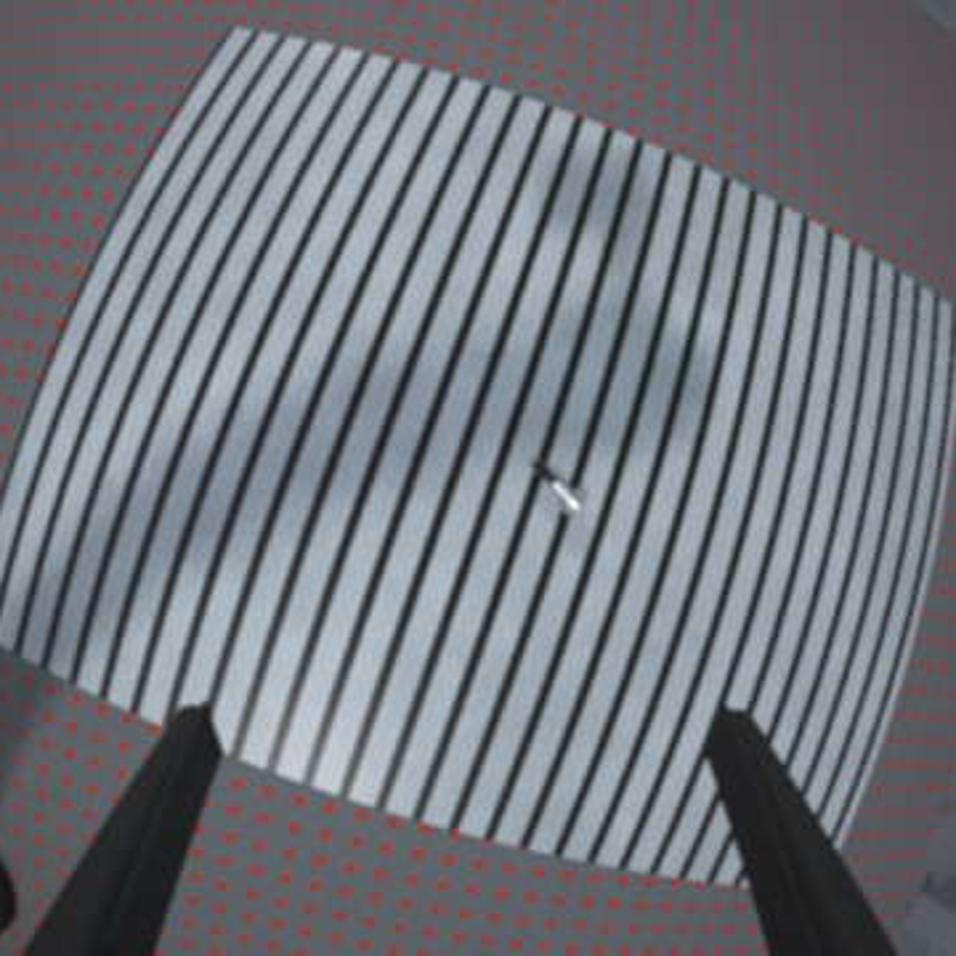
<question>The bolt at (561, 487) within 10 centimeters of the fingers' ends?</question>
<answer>No</answer>
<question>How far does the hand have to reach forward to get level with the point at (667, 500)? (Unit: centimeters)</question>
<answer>25.6 centimeters</answer>
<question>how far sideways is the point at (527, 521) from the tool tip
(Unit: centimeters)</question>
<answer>3.3 centimeters right</answer>
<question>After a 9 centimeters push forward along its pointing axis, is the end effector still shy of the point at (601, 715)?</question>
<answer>Yes</answer>
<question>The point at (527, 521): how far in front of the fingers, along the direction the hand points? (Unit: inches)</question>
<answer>9.6 inches</answer>
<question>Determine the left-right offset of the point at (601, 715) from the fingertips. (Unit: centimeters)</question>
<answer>7.7 centimeters right</answer>
